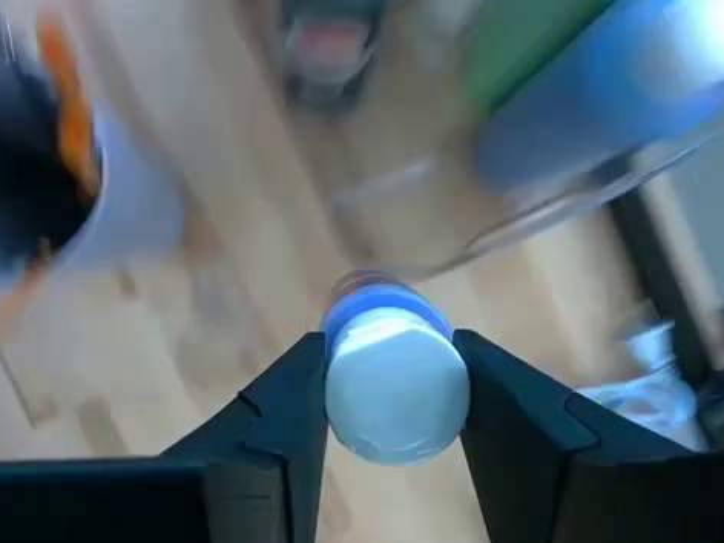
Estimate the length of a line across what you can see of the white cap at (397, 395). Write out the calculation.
Physical span ≈ 2.9 cm
Edges: (397, 309), (397, 465)
Span in the image = 465 − 309 = 156 px
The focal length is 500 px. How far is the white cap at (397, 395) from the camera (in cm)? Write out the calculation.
Depth = focal length × physical span / span in the image = 500 × 2.9 / 156 = 9.3 cm
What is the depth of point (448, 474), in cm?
30.1
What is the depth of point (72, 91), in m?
0.13
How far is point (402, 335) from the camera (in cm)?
9.1
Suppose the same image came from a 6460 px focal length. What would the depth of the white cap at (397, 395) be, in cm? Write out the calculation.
Depth = focal length × physical span / span in the image = 6460 × 2.9 / 156 = 120.1 cm
